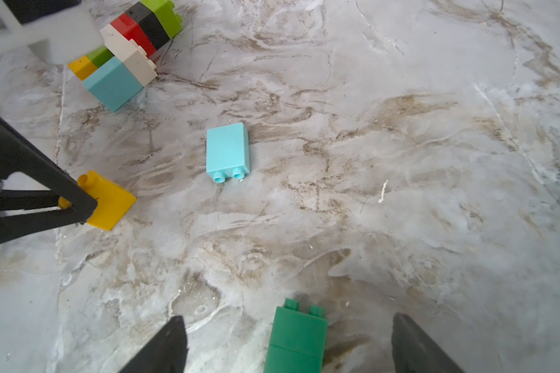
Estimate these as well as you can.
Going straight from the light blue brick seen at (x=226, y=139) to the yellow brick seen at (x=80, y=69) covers seventeen centimetres.
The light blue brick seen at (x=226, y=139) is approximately three centimetres in width.
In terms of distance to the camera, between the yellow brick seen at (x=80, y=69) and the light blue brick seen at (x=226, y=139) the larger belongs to the yellow brick.
